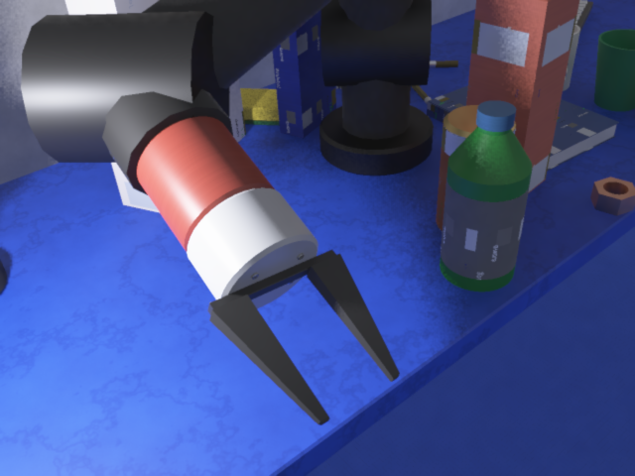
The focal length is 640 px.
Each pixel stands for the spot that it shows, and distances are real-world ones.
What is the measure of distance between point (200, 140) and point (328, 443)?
0.242m

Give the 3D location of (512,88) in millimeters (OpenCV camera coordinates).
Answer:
(191, -146, 626)

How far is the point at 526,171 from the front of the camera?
523 mm

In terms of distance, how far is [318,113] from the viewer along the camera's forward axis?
852mm

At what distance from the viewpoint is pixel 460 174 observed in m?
0.527

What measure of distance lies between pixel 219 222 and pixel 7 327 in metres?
0.315

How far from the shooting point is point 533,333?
1.604m

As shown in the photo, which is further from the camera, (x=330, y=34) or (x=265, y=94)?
(x=265, y=94)

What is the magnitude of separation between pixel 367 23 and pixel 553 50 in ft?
0.611

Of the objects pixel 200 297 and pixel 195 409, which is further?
pixel 200 297

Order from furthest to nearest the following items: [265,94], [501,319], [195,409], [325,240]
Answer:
[265,94], [325,240], [501,319], [195,409]

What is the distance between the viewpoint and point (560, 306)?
5.495ft

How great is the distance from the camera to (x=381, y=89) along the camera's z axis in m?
0.715

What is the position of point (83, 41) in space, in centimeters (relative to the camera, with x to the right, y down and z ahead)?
(-15.5, -13.1, 42.4)

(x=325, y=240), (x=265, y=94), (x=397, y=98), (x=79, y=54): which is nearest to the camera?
(x=79, y=54)

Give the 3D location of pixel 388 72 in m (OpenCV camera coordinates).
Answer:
(0.077, -0.179, 0.693)

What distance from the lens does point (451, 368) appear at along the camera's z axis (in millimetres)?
1529

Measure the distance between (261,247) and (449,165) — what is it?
23.7 centimetres

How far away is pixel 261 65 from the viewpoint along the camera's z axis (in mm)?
1170

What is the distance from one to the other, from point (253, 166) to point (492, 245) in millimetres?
243

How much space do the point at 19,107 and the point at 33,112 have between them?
566 mm

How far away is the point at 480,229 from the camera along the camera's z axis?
1.782ft
